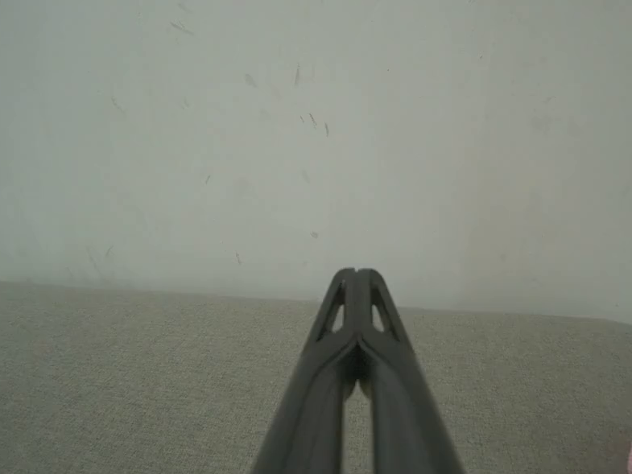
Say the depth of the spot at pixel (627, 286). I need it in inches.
19.4
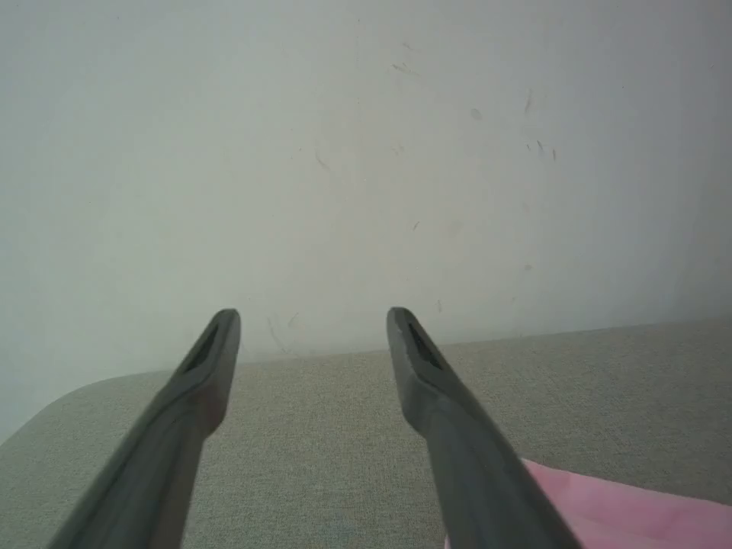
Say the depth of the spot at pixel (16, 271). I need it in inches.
20.0
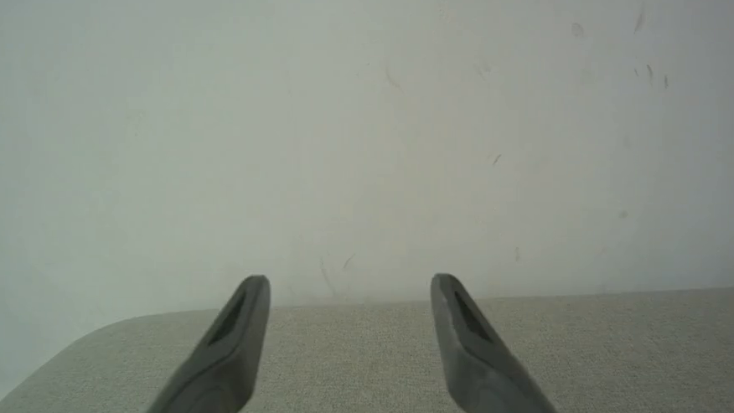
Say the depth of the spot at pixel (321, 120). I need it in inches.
19.6
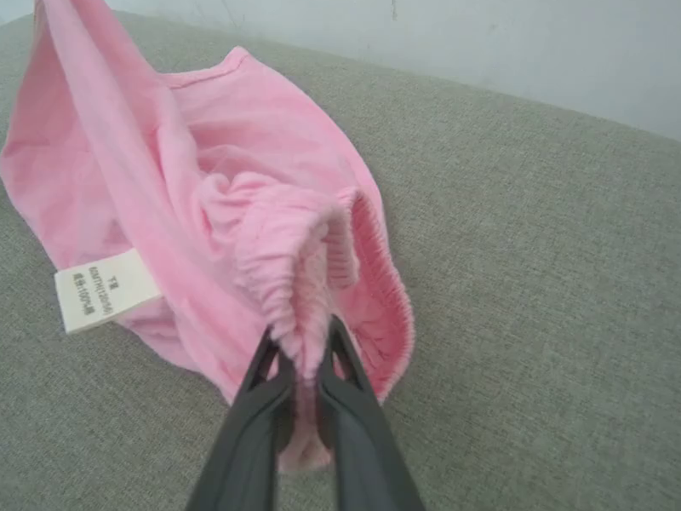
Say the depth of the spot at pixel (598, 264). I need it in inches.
8.2
